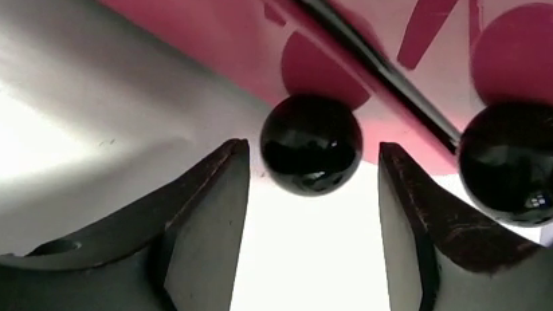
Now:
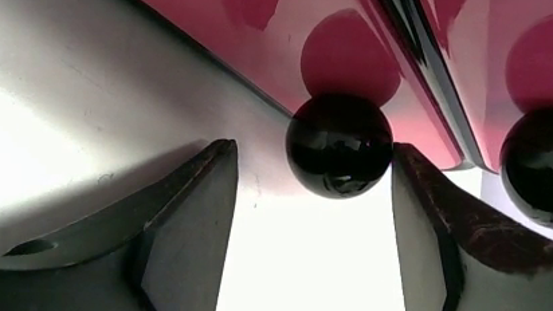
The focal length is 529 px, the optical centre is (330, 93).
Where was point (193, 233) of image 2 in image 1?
on the gripper
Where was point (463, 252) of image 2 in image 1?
on the gripper
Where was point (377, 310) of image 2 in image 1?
hidden
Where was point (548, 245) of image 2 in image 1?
on the gripper
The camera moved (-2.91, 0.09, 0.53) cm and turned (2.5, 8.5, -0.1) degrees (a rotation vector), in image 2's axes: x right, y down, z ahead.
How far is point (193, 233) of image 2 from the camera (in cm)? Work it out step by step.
Same point in image 1: it moves with the camera, so can't triangulate
Estimated depth ≈ 10.5 cm
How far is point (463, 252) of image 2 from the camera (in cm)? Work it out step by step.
Same point in image 1: it moves with the camera, so can't triangulate
Estimated depth ≈ 7.2 cm
